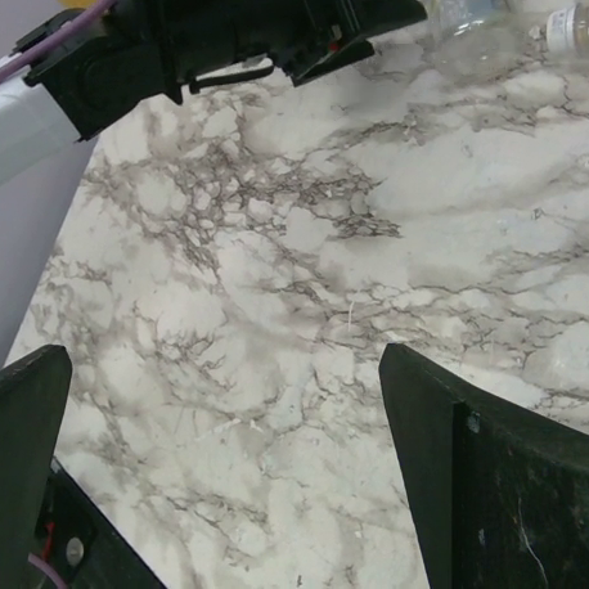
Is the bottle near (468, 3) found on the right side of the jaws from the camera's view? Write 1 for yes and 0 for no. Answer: 1
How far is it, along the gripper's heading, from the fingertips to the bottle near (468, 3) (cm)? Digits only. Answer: 33.4
